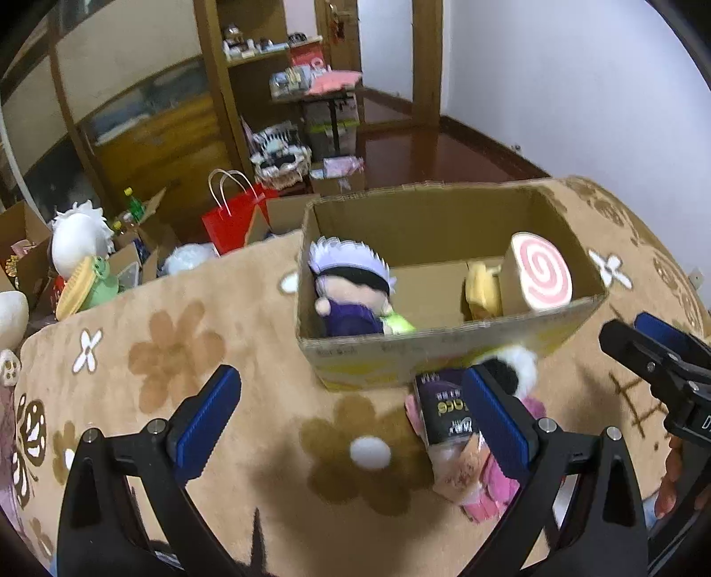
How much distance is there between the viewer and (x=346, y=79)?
817 millimetres

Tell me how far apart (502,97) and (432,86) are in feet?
1.943

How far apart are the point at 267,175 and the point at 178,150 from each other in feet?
1.555

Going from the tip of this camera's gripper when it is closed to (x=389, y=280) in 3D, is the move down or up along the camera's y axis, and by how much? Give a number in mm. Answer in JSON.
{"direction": "up", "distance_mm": 44}

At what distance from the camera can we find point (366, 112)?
5.502 ft

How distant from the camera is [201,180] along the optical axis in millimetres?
1091

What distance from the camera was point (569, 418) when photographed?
0.612 ft

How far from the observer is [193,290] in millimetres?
325

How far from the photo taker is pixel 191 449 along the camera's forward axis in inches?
2.40

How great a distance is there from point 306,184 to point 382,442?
3.629ft

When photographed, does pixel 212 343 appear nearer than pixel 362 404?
No

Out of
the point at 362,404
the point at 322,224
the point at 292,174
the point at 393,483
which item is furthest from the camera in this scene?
the point at 292,174

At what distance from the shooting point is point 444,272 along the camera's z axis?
1.019 feet

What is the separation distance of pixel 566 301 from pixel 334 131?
120.3 centimetres

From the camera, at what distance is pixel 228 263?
352mm

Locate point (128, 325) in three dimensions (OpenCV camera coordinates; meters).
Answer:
(-0.320, 0.050, 0.293)

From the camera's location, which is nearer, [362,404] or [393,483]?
[393,483]

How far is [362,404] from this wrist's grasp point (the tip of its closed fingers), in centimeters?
12.5

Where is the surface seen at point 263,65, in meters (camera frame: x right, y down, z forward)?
(-0.411, -1.051, 0.904)

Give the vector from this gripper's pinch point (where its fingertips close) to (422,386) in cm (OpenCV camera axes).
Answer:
(5.6, 4.1, 7.3)

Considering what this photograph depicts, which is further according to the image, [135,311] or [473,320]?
[135,311]

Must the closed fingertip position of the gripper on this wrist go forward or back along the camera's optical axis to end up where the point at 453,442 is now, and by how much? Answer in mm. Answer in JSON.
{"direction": "forward", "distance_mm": 33}

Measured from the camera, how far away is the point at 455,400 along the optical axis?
0.186m

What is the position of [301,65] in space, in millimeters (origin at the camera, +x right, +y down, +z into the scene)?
(-275, -1239, 1110)

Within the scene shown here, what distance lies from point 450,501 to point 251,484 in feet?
0.567

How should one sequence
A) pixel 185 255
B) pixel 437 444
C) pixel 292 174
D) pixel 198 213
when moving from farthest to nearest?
pixel 198 213 → pixel 292 174 → pixel 185 255 → pixel 437 444

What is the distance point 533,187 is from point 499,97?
1.679 meters
